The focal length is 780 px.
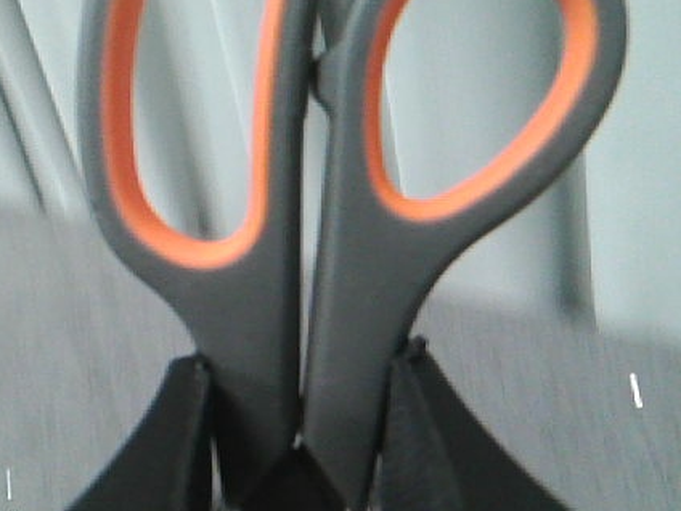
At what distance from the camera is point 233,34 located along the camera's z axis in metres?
0.494

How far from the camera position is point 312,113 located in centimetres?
15.9

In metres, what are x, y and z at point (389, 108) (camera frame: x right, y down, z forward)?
(0.030, -0.090, 0.476)

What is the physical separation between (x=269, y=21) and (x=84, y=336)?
45.3 centimetres

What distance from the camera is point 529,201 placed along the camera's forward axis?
0.131 meters

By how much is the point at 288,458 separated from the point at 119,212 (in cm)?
4.6

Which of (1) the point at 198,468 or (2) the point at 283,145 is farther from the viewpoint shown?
(2) the point at 283,145

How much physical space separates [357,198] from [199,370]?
0.119 ft

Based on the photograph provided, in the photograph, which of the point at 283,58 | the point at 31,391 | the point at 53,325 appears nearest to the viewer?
the point at 283,58

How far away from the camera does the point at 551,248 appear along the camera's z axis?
500 mm

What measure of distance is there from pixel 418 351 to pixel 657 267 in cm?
38.1

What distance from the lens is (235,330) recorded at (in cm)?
11.9

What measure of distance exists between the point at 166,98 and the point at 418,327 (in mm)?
270

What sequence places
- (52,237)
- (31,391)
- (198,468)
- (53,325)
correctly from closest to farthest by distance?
(198,468) → (31,391) → (53,325) → (52,237)

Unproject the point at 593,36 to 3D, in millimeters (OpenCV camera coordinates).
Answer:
(40, -35, 125)

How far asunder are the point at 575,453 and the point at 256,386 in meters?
0.321

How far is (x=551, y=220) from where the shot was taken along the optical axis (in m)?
0.492

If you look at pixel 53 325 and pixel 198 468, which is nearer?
pixel 198 468

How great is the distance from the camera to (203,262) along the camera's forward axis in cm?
11.8

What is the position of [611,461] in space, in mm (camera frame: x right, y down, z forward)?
(130, 99, 396)

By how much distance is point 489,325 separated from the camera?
1.628 feet

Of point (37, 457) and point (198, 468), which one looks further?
point (37, 457)

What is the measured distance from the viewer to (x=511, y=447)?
1.351ft
